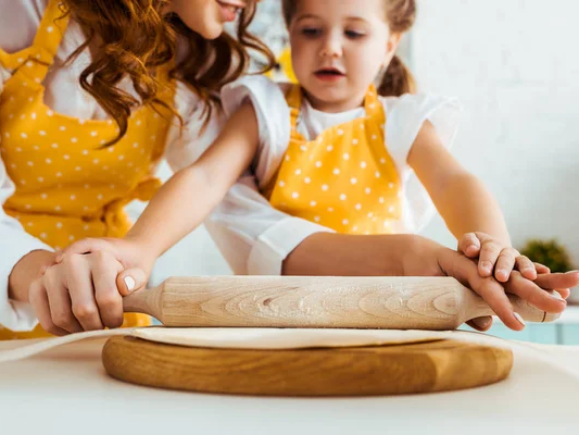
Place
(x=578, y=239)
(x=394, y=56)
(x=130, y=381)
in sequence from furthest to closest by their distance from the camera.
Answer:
1. (x=578, y=239)
2. (x=394, y=56)
3. (x=130, y=381)

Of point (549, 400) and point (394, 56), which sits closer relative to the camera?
point (549, 400)

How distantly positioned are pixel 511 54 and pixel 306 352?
2524 millimetres

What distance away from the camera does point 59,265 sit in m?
0.61

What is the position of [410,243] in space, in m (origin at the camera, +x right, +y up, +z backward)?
(0.13, -0.03, -0.82)

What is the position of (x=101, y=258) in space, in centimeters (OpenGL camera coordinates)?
(-16, -3, -61)

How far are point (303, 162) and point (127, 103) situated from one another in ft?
0.82

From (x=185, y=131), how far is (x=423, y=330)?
602 millimetres

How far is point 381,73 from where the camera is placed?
49.5 inches

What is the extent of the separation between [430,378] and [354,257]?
16.9 inches

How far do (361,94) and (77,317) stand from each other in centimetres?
60

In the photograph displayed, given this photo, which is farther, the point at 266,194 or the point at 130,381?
the point at 266,194

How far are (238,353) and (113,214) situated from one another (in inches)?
27.5

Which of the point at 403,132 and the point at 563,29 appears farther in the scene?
the point at 563,29

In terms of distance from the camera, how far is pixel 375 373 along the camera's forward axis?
44 cm

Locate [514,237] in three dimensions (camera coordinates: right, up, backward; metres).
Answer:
(0.84, -0.07, -2.72)

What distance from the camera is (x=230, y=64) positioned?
1.09 m

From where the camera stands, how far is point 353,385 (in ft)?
1.44

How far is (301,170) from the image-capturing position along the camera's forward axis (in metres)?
0.99

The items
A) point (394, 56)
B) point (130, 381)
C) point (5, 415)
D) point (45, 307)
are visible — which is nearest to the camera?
point (5, 415)

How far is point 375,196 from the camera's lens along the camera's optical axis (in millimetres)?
1014

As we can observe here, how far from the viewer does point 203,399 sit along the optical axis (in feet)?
1.43

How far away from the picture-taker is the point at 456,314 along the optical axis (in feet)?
1.75
